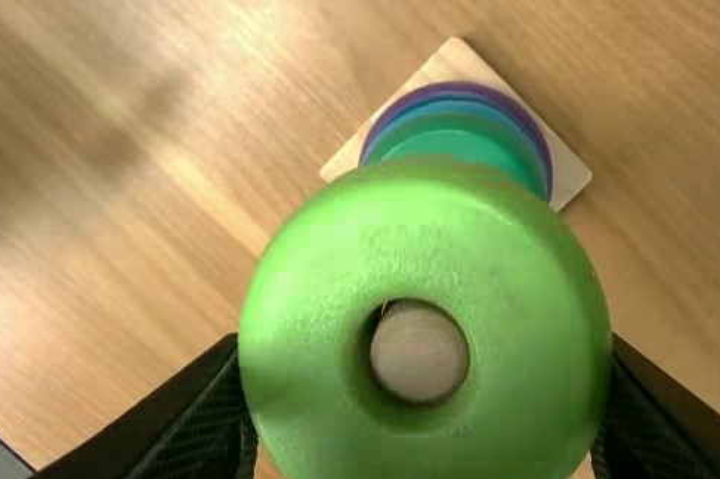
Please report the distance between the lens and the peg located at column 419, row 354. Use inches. 3.3
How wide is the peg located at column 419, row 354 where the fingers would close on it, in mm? 15
